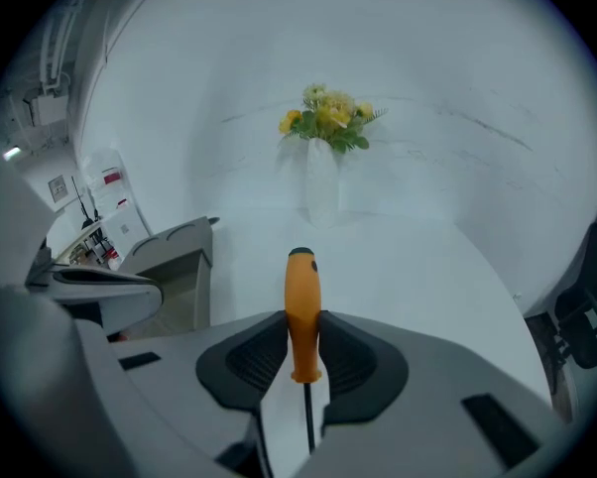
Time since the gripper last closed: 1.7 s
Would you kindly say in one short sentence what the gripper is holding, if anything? The gripper is holding a screwdriver with an orange handle.
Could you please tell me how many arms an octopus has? Eight arms
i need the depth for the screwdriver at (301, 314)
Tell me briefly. 96mm, roughly.
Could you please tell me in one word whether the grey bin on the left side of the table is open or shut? Open
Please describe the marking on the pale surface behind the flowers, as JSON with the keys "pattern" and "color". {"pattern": "marble-like veins", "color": "grey"}
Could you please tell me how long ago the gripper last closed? 1.7 seconds ago
